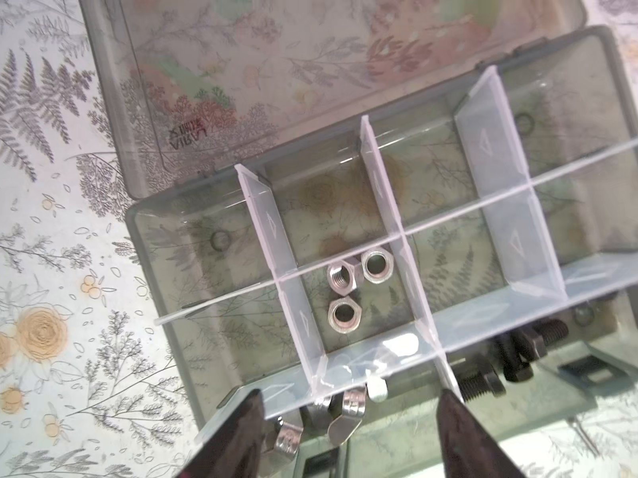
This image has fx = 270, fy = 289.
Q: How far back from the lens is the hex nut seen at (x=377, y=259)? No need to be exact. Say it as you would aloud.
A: twenty centimetres
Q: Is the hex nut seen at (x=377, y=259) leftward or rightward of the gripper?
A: right
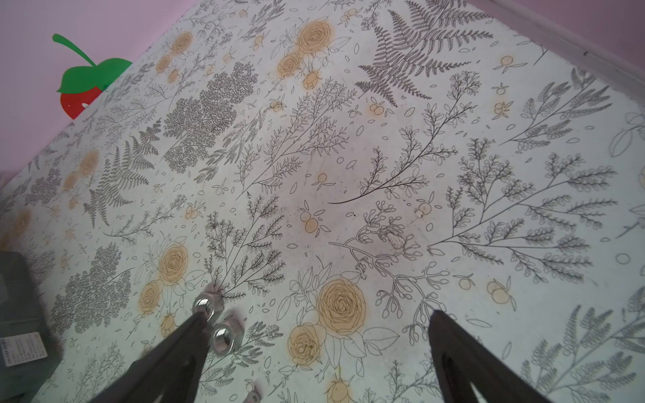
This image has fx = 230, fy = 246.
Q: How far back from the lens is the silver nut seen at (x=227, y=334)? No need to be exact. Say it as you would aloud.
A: twenty centimetres
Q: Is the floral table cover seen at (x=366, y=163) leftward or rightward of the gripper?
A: right
